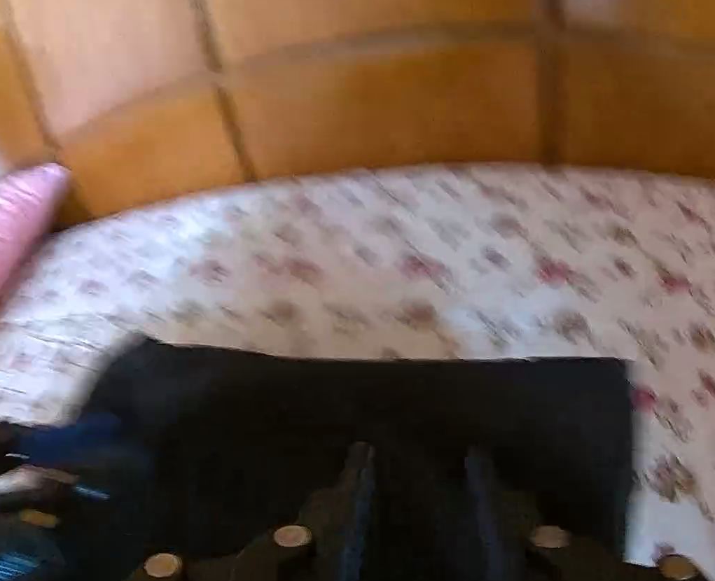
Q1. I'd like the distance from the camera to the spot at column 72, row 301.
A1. 20.5 inches

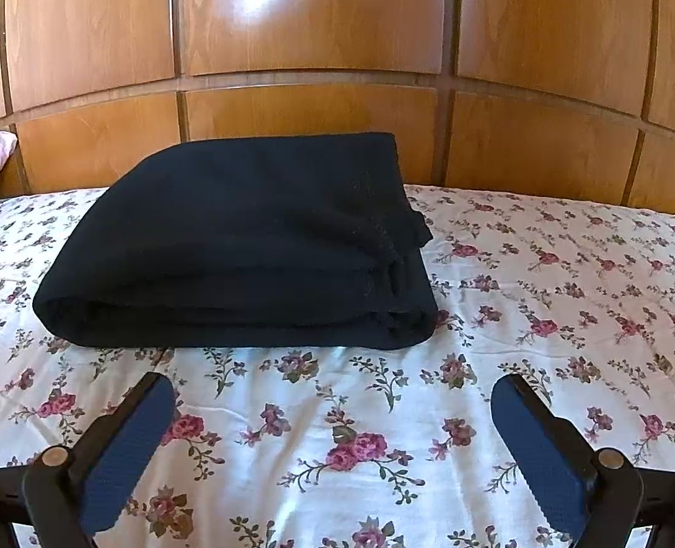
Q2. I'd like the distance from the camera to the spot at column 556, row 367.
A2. 9.6 inches

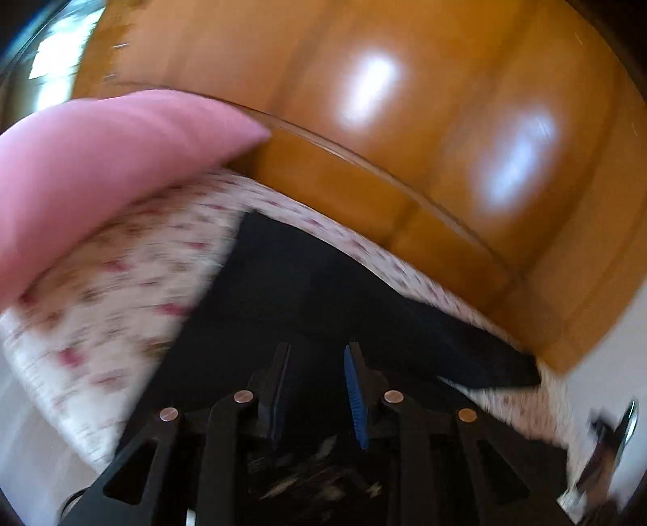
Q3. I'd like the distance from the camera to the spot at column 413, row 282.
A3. 20.0 inches

